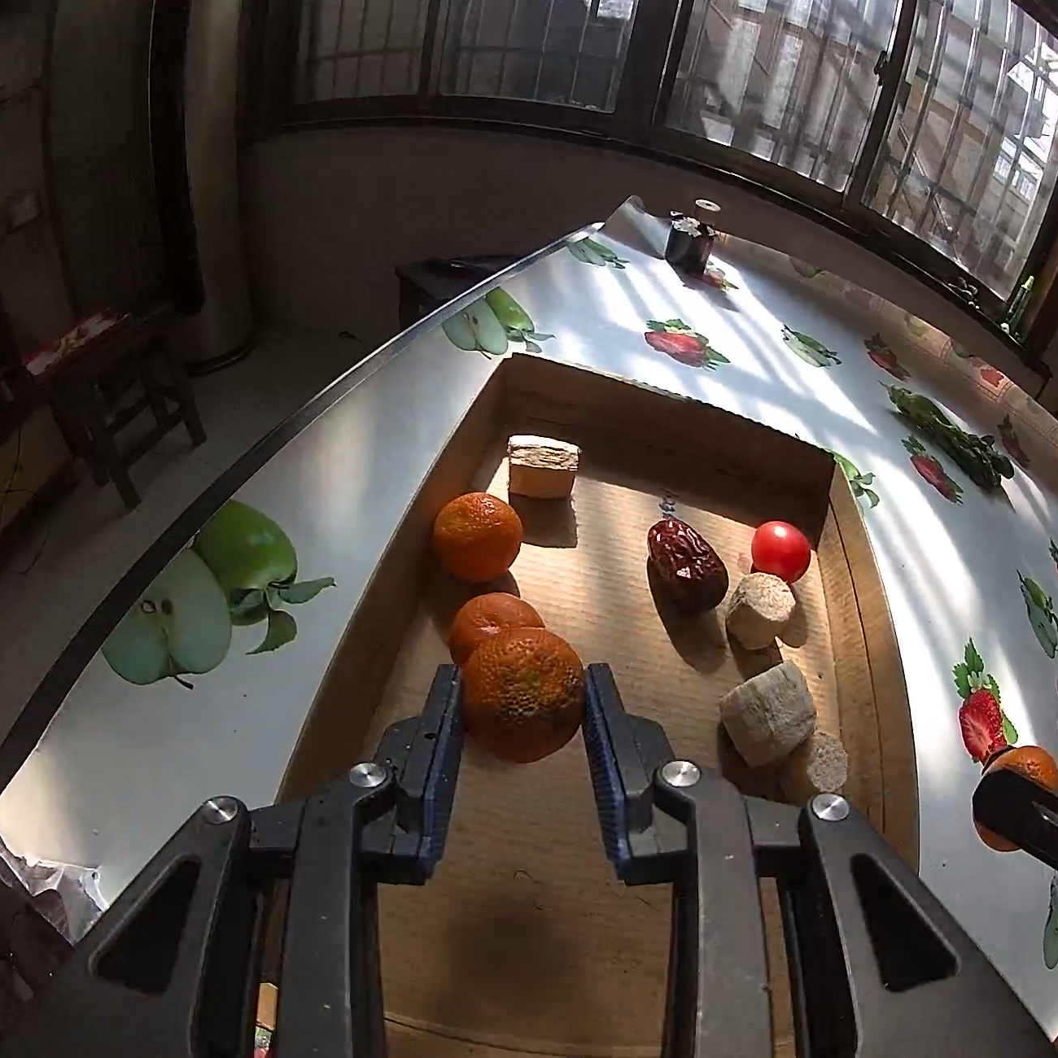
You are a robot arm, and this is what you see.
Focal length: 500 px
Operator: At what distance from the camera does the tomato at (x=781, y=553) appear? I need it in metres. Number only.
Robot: 0.209
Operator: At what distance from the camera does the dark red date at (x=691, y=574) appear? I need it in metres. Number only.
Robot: 0.195
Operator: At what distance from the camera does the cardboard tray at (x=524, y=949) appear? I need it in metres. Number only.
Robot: 0.119
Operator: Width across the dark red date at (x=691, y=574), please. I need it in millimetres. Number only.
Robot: 28
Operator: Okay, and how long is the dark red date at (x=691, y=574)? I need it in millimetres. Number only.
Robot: 44
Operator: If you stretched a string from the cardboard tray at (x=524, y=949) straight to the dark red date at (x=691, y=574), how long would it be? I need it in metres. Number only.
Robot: 0.153
